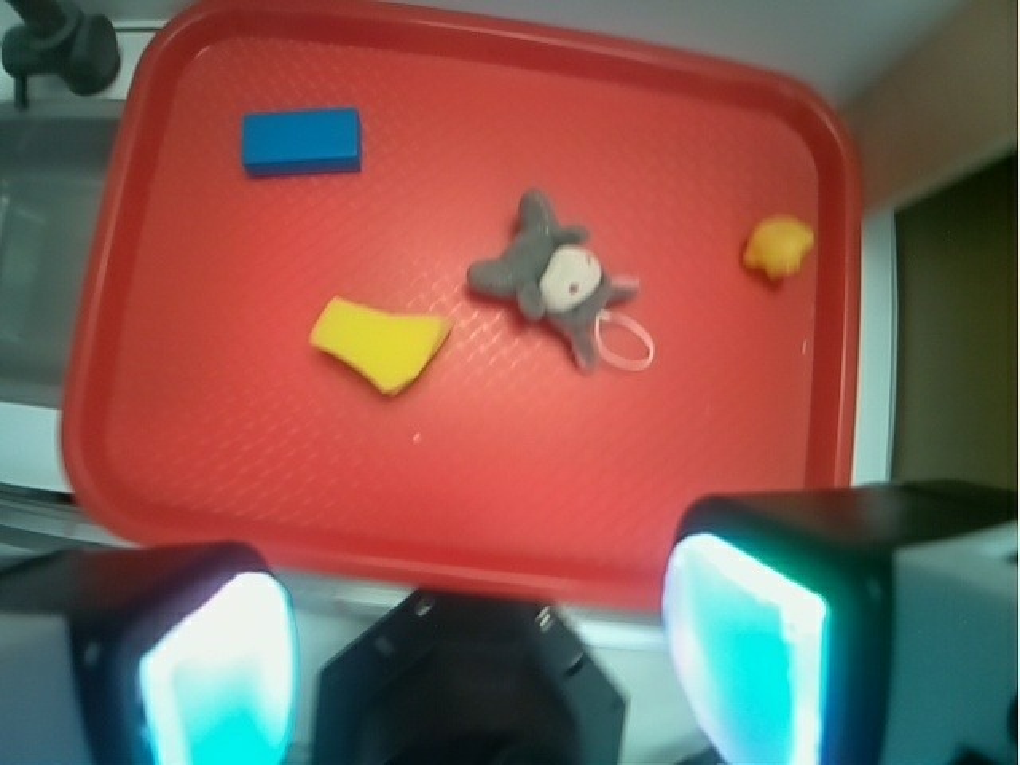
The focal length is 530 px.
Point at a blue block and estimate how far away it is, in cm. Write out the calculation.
Location: (321, 139)
Edge pixels: (243, 145), (359, 139)
Apparent size = sqrt((359 - 243)**2 + (145 - 139)**2) = 116 px
Physical size ~ 6.3 cm
Distance from the camera = focal length * physical size / apparent size = 530 * 6.3 / 116 = 28.8 cm
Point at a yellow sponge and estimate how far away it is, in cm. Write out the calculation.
Location: (388, 346)
Edge pixels: (332, 300), (426, 364)
Apparent size = sqrt((426 - 332)**2 + (364 - 300)**2) = 114 px
Physical size ~ 5.8 cm
Distance from the camera = focal length * physical size / apparent size = 530 * 5.8 / 114 = 27.0 cm
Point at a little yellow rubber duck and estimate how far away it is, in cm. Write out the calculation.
Location: (781, 243)
Edge pixels: (765, 273), (794, 216)
Apparent size = sqrt((794 - 765)**2 + (273 - 216)**2) = 64 px
Physical size ~ 3.4 cm
Distance from the camera = focal length * physical size / apparent size = 530 * 3.4 / 64 = 28.2 cm
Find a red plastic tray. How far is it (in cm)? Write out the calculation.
Location: (526, 477)
Edge pixels: (94, 250), (854, 359)
Apparent size = sqrt((854 - 94)**2 + (359 - 250)**2) = 768 px
Physical size ~ 41.0 cm
Distance from the camera = focal length * physical size / apparent size = 530 * 41.0 / 768 = 28.3 cm
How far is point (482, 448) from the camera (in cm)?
27.6
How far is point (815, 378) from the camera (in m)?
0.287
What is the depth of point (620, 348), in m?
0.282
